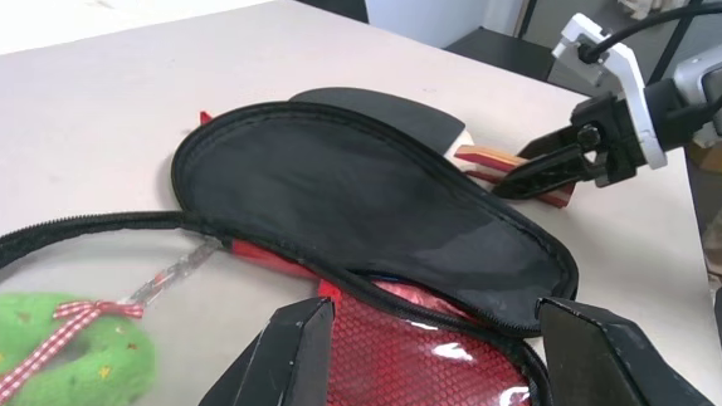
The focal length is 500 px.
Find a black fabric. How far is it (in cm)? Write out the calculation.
Position in the image: (322, 177)
Edge pixels: (193, 132), (576, 277)
Apparent size = √((576 − 193)² + (277 − 132)²) = 410 px
Actual size ≈ 27.4 cm
Distance = focal length × actual size ÷ apparent size = 500 × 27.4 ÷ 410 = 33.4 cm
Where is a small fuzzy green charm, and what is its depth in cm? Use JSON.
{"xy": [110, 372], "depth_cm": 19.2}
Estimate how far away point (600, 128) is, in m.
0.332
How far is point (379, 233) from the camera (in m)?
0.313
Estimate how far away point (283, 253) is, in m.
0.262
